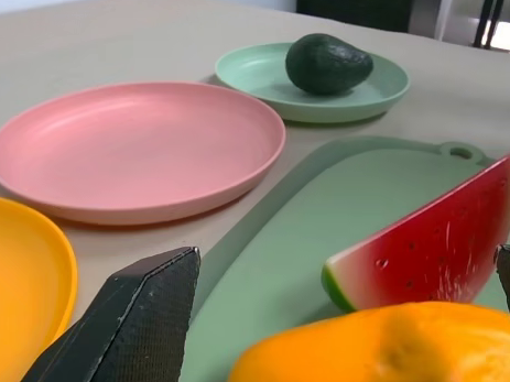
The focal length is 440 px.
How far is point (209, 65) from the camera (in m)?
0.471
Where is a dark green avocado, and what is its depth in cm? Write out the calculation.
Location: (329, 64)
Opposite edges: (288, 50), (359, 84)
Span in pixels = √((359 − 288)² + (84 − 50)²) = 79 px
Physical span ≈ 7.3 cm
Distance = focal length × physical span / span in pixels = 440 × 7.3 / 79 = 40.7 cm
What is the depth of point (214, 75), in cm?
44.6
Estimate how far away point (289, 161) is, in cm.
31.3
